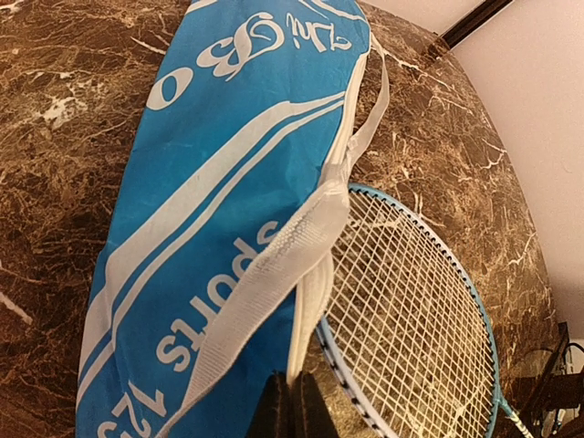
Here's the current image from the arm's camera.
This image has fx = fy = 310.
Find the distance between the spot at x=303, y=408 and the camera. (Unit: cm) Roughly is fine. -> 7
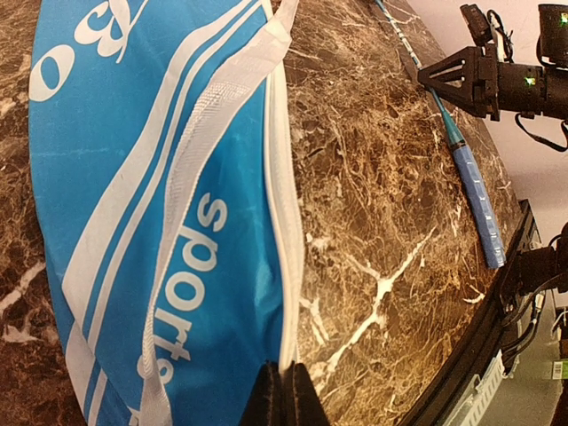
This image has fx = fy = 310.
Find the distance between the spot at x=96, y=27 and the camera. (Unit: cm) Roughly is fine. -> 15
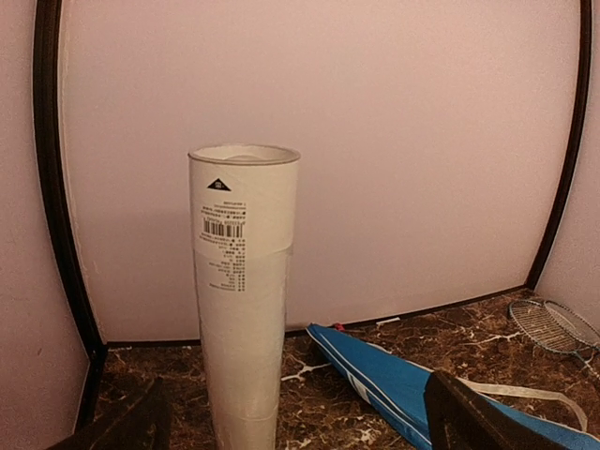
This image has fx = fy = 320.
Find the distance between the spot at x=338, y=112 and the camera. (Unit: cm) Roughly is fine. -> 49
